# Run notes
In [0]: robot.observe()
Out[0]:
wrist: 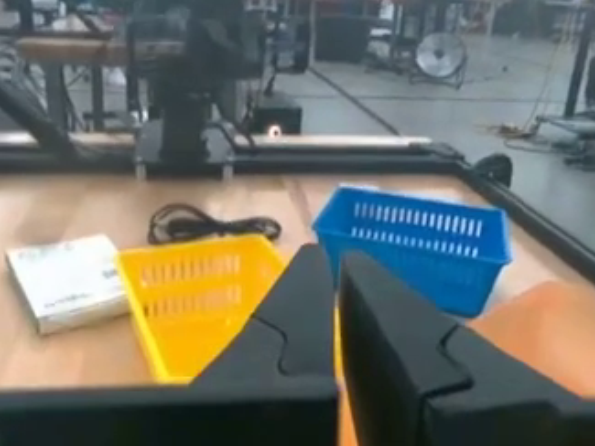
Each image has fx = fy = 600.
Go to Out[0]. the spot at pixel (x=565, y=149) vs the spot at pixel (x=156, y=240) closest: the spot at pixel (x=156, y=240)
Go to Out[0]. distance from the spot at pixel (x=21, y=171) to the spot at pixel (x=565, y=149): 391.2 centimeters
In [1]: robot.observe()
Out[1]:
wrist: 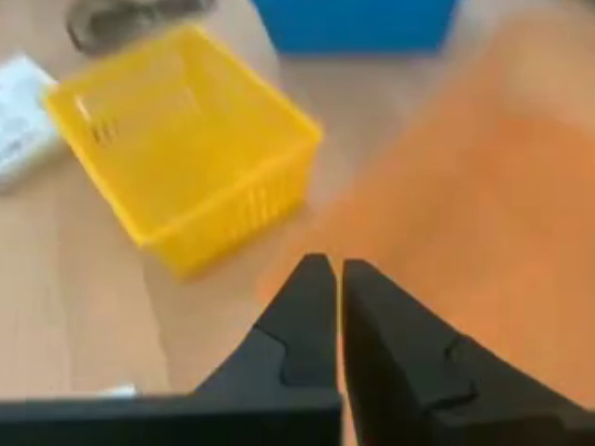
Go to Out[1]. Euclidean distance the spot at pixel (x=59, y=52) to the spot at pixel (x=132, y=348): 29.9 centimeters
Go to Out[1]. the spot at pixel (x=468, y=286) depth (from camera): 31.2 centimeters
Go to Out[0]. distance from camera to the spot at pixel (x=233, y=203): 66.3 centimeters
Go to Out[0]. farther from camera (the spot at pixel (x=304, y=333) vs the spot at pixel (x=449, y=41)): the spot at pixel (x=449, y=41)
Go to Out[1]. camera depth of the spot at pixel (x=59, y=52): 48.9 centimeters
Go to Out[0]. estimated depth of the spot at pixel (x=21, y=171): 71.0 centimeters
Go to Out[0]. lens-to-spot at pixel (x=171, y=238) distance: 55.3 centimeters
